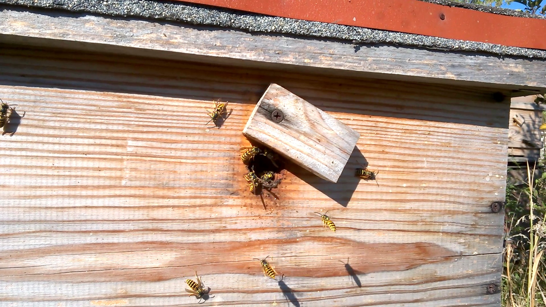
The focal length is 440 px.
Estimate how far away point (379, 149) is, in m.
0.32
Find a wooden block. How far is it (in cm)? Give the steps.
Position in the image: (301, 133)
Opposite edges: (255, 107), (347, 159)
Size in pixels = sqrt((347 - 255)^2 + (159 - 107)^2) = 106 px
Physical size ≈ 6.8 cm
Distance = focal length * physical size / size in pixels = 440 * 6.8 / 106 = 28.2 cm
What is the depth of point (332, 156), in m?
0.28
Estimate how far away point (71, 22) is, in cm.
23.6
